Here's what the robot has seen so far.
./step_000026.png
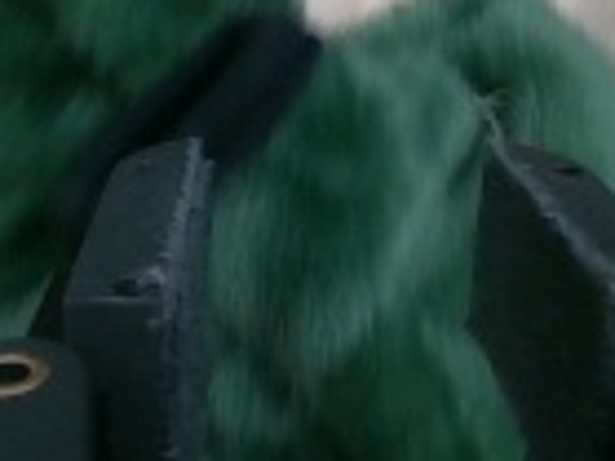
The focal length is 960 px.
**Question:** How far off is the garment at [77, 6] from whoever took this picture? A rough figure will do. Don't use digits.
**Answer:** Sixteen centimetres.

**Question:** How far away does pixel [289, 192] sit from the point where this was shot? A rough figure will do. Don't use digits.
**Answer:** Sixteen centimetres.

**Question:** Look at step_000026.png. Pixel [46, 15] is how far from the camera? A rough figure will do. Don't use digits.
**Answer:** Sixteen centimetres.

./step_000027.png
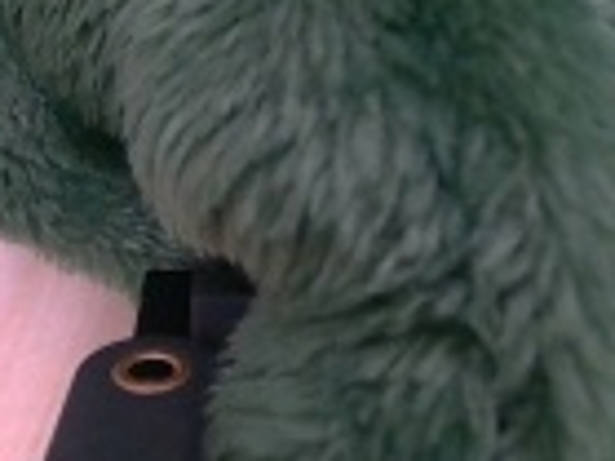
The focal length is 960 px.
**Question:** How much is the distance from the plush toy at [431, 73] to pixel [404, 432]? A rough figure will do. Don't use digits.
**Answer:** Two centimetres.

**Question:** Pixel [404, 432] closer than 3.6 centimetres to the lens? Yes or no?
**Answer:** No.

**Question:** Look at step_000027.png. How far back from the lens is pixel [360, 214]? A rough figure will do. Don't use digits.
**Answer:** Six centimetres.

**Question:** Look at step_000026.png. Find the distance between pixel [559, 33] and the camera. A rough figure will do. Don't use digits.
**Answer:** Eighteen centimetres.

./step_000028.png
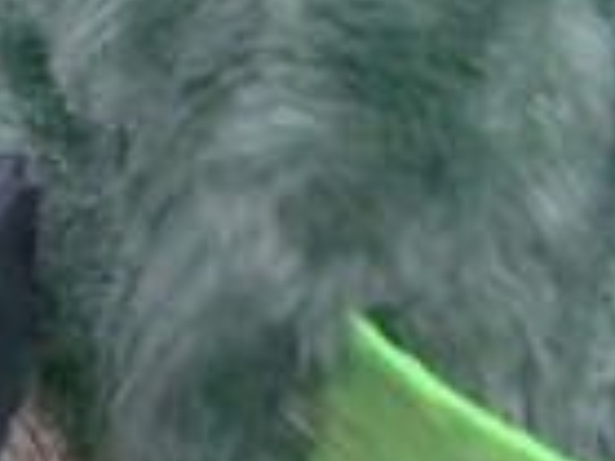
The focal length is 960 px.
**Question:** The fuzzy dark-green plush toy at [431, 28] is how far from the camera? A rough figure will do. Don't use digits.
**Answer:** Ten centimetres.

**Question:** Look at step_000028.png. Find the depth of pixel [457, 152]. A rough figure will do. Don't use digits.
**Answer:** Ten centimetres.

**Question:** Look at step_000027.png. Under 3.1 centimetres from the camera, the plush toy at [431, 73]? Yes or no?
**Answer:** No.

